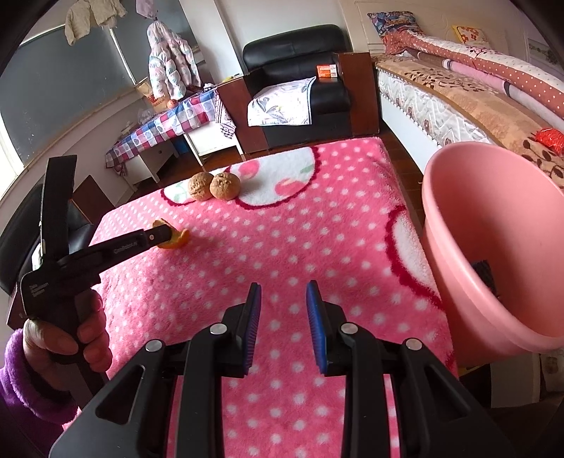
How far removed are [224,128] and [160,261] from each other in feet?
4.186

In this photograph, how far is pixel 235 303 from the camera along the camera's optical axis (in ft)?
0.529

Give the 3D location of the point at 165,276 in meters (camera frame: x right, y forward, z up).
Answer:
(-0.123, 0.202, -0.046)

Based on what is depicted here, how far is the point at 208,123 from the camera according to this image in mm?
1286

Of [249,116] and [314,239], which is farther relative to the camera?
[249,116]

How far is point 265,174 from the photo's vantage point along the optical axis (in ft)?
0.837

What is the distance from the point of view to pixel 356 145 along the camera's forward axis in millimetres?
236

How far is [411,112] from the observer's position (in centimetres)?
65.5

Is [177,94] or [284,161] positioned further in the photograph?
[177,94]

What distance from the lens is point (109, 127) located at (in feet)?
4.588

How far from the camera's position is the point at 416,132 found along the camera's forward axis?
689 mm

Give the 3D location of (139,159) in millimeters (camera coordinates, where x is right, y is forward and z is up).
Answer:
(-1237, 1506, 632)

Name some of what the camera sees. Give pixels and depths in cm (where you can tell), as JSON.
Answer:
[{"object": "peel", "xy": [178, 241], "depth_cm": 21.8}, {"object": "purple sleeve", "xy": [21, 380]}, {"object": "pink bin", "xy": [493, 228]}]

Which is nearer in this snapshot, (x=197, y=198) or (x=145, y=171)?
(x=197, y=198)

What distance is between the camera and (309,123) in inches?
44.28

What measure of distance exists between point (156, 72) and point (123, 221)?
1.534 meters

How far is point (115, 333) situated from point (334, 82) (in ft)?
4.690

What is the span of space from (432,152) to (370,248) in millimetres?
698
